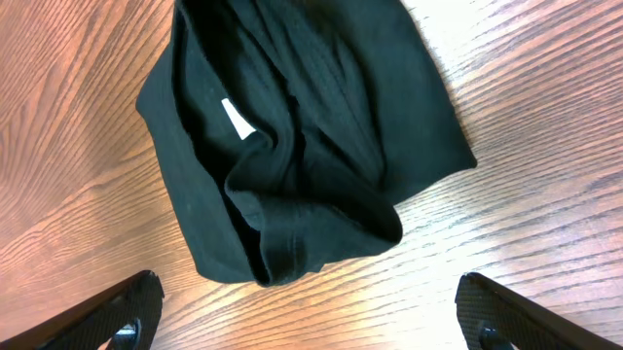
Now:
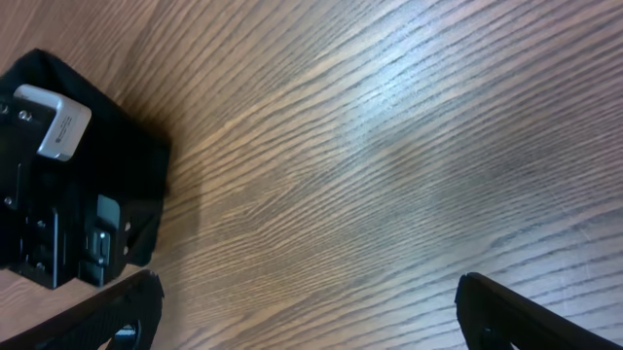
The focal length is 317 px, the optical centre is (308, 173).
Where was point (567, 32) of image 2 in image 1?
out of view
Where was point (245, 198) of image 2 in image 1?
hidden
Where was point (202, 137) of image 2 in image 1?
hidden
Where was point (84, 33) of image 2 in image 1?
out of view
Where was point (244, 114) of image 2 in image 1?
hidden
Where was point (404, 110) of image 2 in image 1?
[504, 21]
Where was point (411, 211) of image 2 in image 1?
[495, 146]
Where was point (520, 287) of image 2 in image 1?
[620, 233]
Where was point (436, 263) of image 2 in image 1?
[517, 207]
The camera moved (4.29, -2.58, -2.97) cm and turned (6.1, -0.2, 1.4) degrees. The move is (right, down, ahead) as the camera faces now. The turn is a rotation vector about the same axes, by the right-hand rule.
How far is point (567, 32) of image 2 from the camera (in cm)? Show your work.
Same point in image 1: out of view, so can't triangulate
Estimated depth ≈ 16.6 cm
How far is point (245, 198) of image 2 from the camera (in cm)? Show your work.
Same point in image 1: hidden, so can't triangulate
Estimated depth ≈ 27.7 cm
